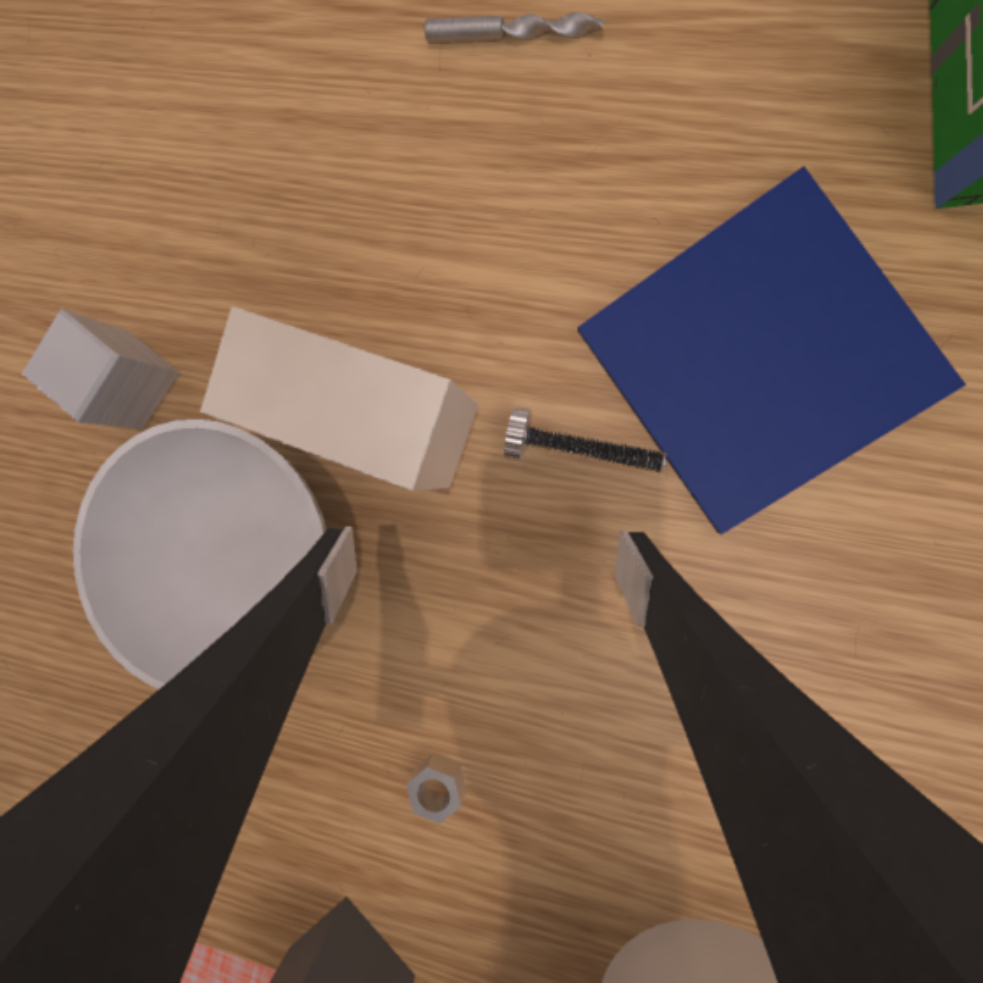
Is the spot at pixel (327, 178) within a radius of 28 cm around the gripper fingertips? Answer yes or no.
Yes

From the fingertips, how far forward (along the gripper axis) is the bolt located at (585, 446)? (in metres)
About 0.026 m.

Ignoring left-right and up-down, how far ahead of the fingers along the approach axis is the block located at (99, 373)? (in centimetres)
Approximately 4.4 cm.

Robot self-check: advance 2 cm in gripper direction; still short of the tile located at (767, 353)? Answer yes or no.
Yes

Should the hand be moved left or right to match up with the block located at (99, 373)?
left

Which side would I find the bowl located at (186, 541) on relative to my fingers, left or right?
My answer: left.

